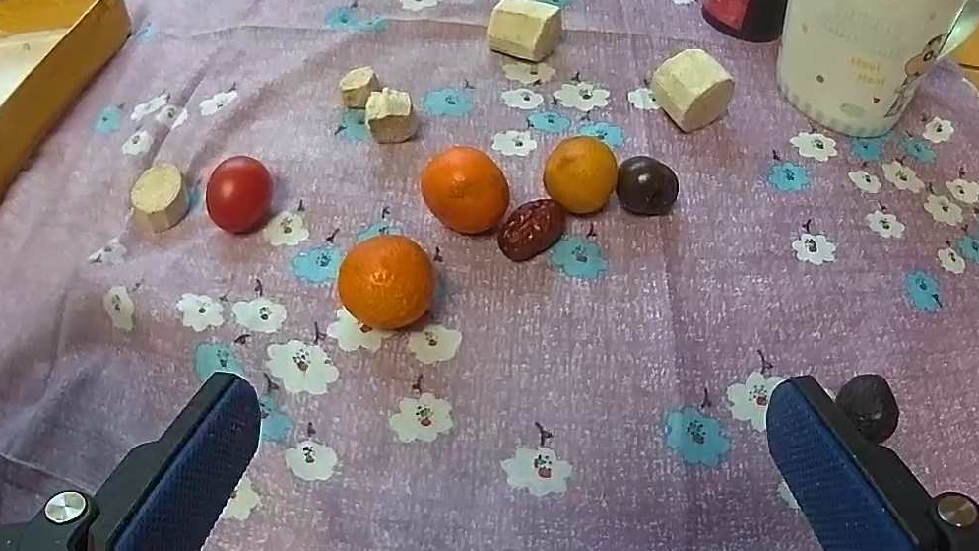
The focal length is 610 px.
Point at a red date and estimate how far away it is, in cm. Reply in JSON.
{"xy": [531, 228], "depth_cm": 23.6}
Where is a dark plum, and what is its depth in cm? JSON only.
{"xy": [647, 186], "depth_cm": 24.5}
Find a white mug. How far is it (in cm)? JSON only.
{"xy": [869, 29], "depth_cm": 24.7}
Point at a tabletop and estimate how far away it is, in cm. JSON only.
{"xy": [514, 531], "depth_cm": 16.6}
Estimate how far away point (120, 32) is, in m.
0.35
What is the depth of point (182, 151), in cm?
27.9
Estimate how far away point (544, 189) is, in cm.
26.6
